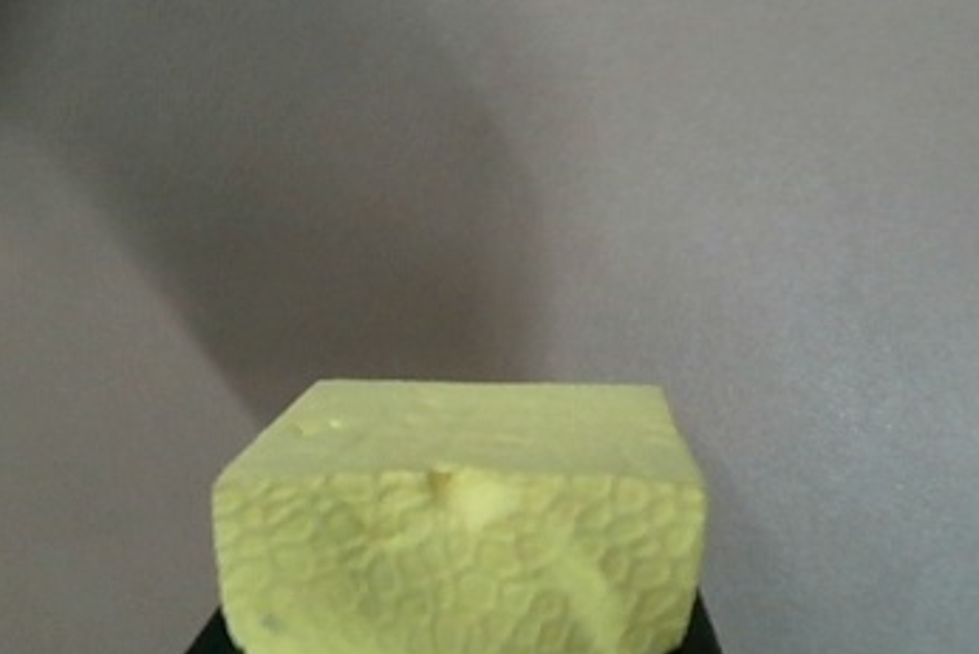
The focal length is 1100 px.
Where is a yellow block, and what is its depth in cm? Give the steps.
Position in the image: (462, 561)
Opposite edges: (241, 645), (674, 645)
Size in the image = 674 - 241 = 433 px
Actual size: about 5.1 cm
Depth = focal length * actual size / size in the image = 1100 * 5.1 / 433 = 13.0 cm
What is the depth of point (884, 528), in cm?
25.7
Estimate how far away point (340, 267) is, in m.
0.245
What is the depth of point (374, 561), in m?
0.127
